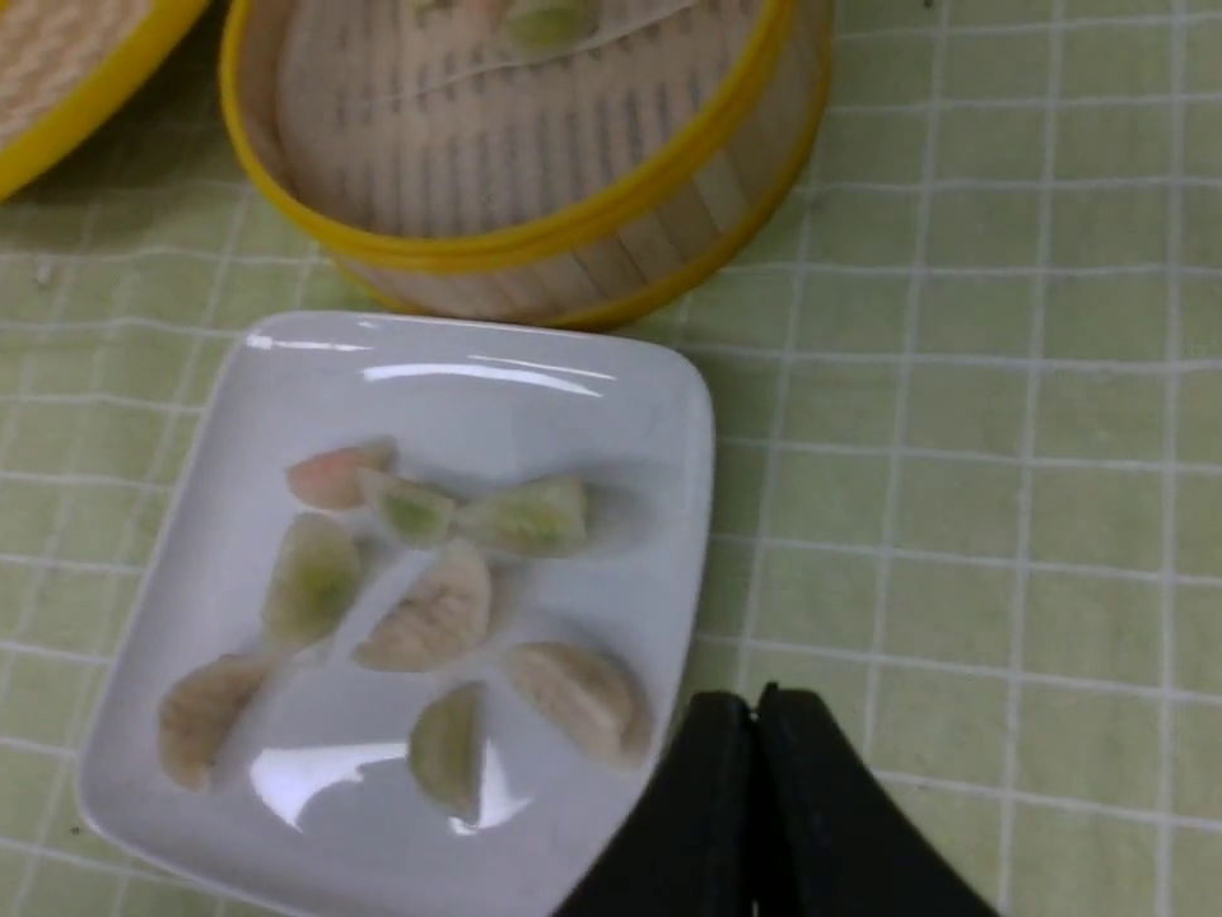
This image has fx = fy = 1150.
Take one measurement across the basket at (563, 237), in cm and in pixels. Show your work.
Real span ≈ 23.3 cm
Edge pixels: (242, 164), (805, 164)
Span in the image = 805 − 242 = 563 px
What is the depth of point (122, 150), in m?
0.611
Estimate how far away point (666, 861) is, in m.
0.083
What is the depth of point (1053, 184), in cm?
45.6
